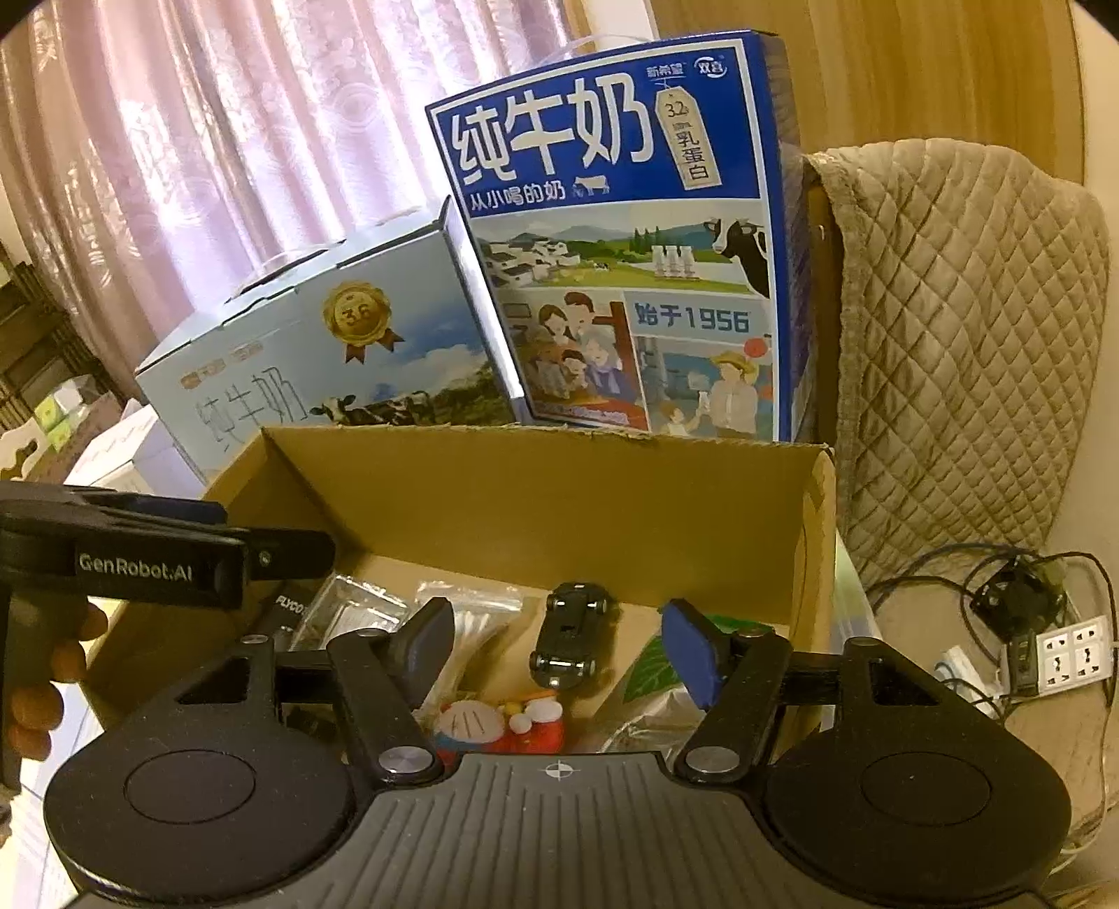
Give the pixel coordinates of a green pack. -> (651, 672)
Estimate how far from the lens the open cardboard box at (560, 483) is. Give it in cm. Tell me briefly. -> Roughly 24.1 centimetres.
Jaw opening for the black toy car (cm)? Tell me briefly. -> About 3.5 centimetres, judging by the image.
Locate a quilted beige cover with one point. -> (966, 336)
